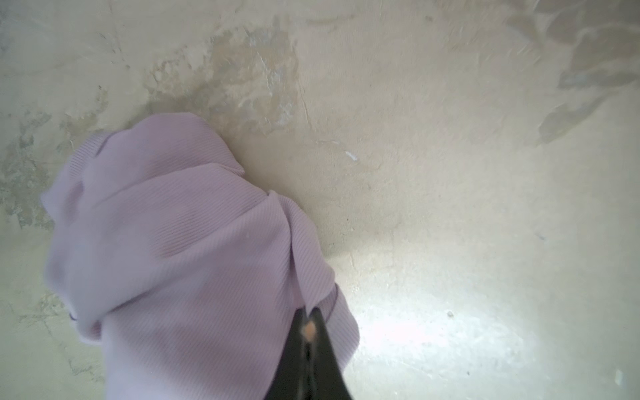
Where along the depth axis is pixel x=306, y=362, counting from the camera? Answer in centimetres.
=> 6.6 cm
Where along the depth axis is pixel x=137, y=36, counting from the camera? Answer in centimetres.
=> 20.4 cm
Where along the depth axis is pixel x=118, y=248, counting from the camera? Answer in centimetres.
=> 11.0 cm
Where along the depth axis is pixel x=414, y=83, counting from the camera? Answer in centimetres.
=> 14.6 cm
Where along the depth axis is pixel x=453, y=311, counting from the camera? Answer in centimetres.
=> 14.3 cm
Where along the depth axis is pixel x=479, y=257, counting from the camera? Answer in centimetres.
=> 13.9 cm
